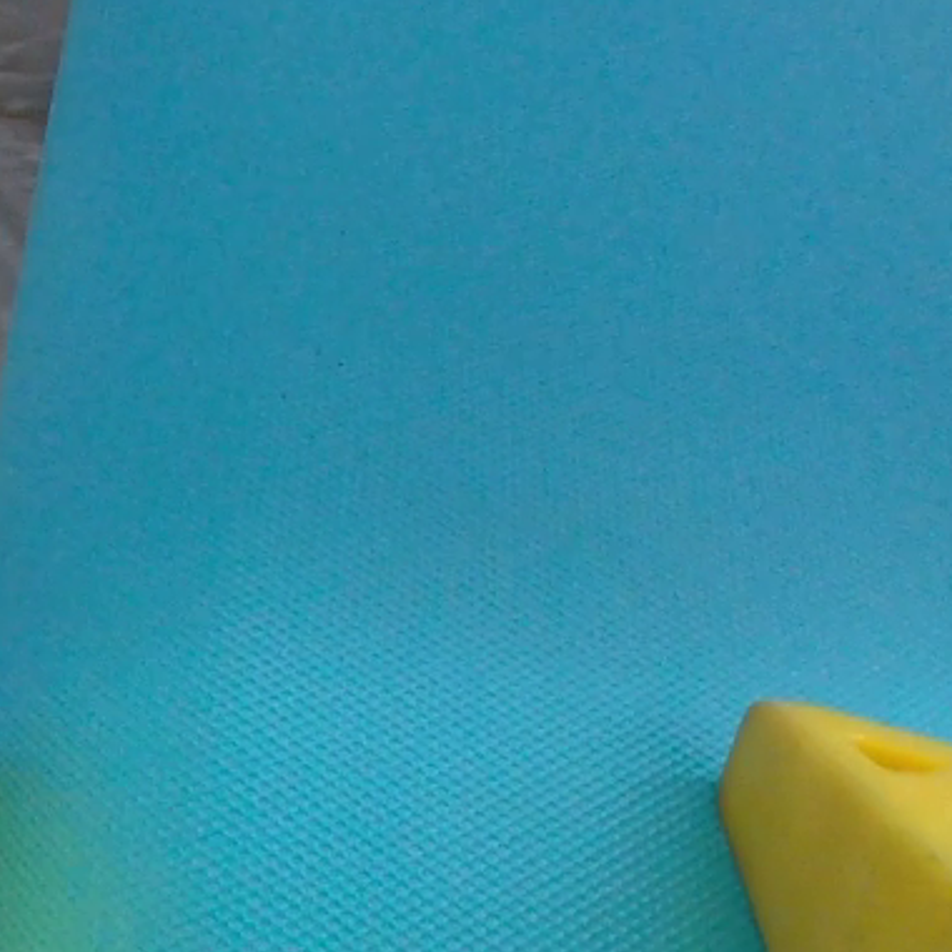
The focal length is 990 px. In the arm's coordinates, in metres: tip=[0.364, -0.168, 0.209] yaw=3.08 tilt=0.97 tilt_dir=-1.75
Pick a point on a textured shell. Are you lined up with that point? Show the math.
Textured shell: at (529, 306)
Where the gripper would land if lowered vertically: (354, 777)
Gap right in the image ~ 0.021 m
Gap up in the image ~ 0.054 m
Image right, in the arm's axes = (cos(yaw), sin(yaw)) = (cos(3.08), sin(3.08)) = (-0.998, 0.062)
Image up, in the arm's axes = (-sin(yaw), cos(yaw)) = (-0.062, -0.998)
Move = gap right * image right + gap up * image up = 0.021 * (-0.998, 0.062) + 0.054 * (-0.062, -0.998) = (-0.024, -0.053) m
Target = tip + move = (0.364, -0.168) + (-0.024, -0.053) = (0.340, -0.221) m
Distance to move = sqrt((-0.024)**2 + (-0.053)**2) = 0.058 m
Lined up (within 0.02 m)? 0.058 >= 0.02, so no
